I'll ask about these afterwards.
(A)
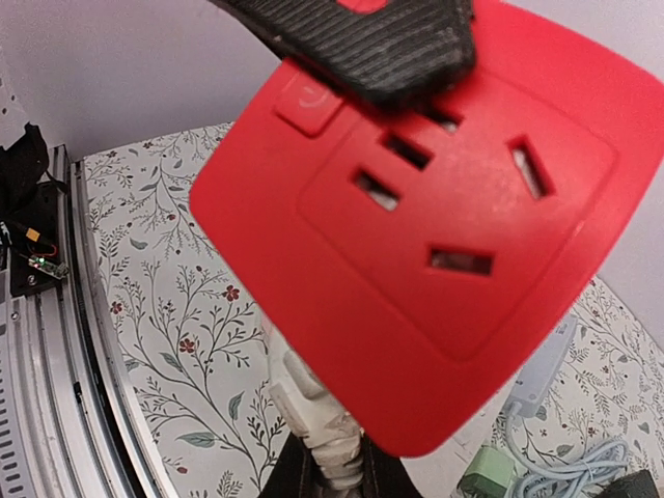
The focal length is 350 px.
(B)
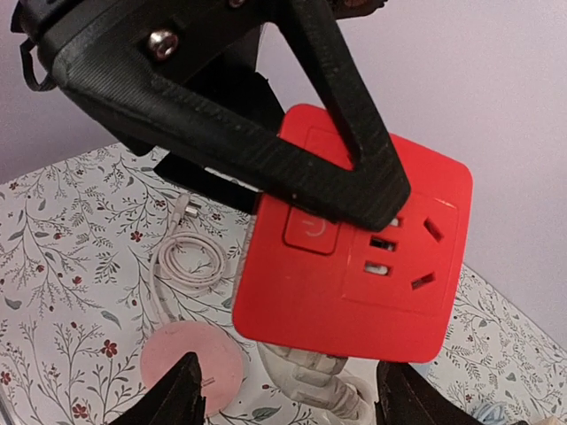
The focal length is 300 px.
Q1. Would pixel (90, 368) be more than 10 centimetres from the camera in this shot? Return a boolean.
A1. true

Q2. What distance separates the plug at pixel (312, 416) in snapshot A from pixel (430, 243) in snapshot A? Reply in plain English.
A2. The distance separating the plug at pixel (312, 416) in snapshot A and pixel (430, 243) in snapshot A is roughly 5.1 centimetres.

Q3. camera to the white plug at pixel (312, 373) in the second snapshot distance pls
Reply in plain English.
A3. Relative to the camera, the white plug at pixel (312, 373) in the second snapshot sits at a depth of 8.4 centimetres.

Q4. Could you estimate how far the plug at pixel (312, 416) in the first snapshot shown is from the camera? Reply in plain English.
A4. The plug at pixel (312, 416) in the first snapshot shown has a depth from the camera of 7.2 centimetres.

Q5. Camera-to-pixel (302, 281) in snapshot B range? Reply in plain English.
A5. The depth of pixel (302, 281) in snapshot B is 6.6 centimetres.

